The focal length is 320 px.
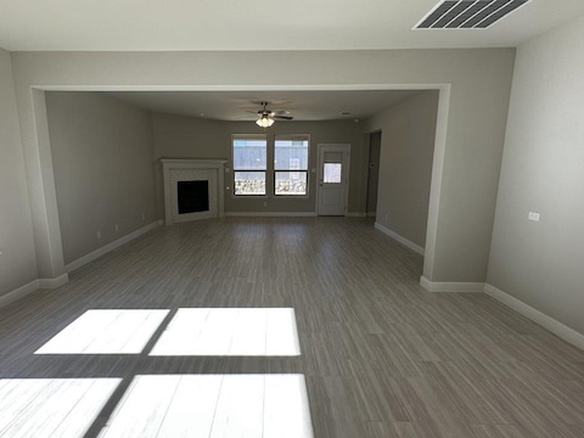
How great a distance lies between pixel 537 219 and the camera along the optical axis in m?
3.28

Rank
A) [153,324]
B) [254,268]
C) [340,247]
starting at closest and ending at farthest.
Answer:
[153,324], [254,268], [340,247]

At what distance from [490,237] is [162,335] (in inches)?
146

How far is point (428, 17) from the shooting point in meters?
2.71

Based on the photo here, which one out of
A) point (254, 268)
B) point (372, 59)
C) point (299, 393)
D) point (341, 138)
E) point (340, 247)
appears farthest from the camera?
point (341, 138)

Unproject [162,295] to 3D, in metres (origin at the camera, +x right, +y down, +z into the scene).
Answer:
(-1.51, 0.88, 3.57)

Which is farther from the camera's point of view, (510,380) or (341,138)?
(341,138)

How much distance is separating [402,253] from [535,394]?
3.46m

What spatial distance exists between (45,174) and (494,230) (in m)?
5.22

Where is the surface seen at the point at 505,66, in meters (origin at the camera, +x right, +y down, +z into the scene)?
(2.24, -1.62, 3.57)

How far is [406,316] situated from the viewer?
129 inches

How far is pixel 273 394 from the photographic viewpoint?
209 cm

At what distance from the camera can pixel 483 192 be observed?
12.5ft

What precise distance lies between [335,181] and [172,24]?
22.8 feet

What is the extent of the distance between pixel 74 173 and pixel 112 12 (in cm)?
265

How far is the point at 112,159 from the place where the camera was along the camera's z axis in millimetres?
5363

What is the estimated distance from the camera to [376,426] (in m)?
1.89

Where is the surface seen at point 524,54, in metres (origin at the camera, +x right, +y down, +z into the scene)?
(2.32, -1.66, 3.42)

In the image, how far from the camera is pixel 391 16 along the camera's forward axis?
2.68 m

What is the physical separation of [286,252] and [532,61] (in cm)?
390

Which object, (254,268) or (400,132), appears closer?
(254,268)

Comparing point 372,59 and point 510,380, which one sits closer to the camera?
point 510,380

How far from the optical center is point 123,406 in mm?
1916
